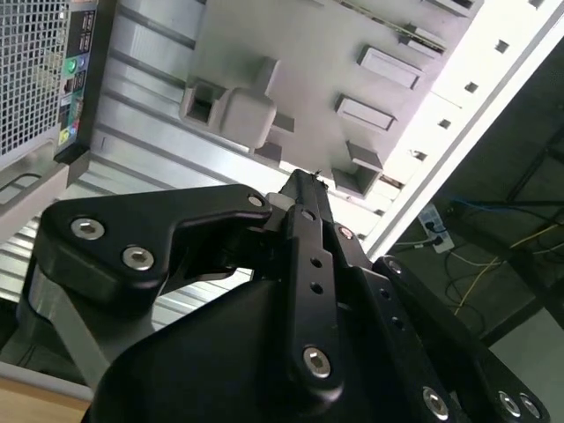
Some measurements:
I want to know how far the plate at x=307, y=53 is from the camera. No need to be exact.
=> roughly 12 in
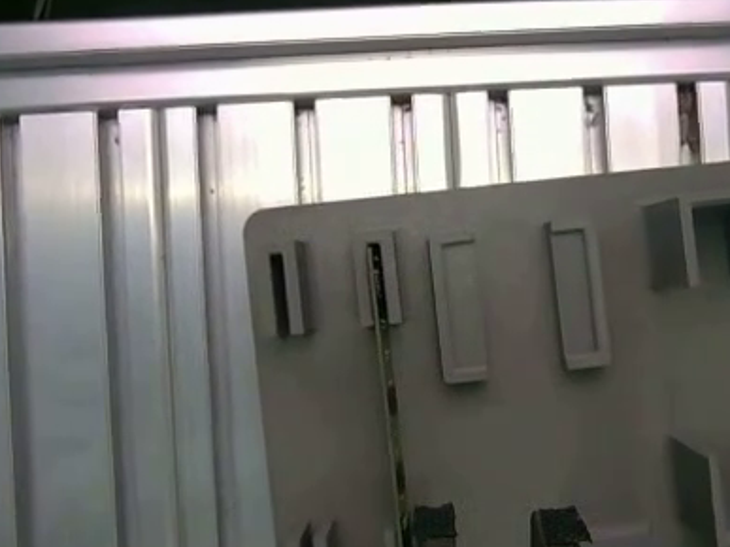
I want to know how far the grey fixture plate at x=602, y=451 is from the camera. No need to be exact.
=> roughly 11 in
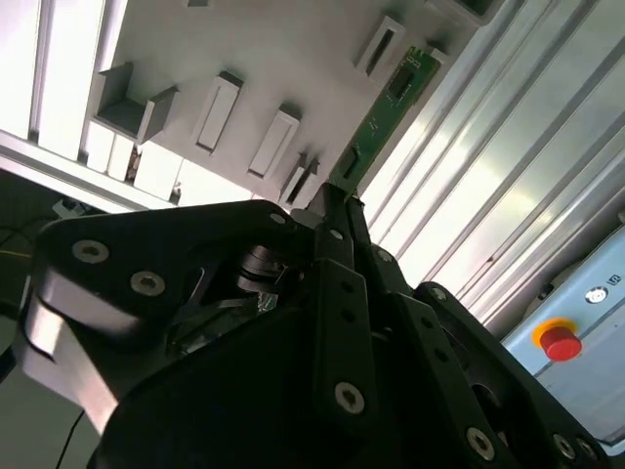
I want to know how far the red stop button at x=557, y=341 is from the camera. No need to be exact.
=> roughly 13 in
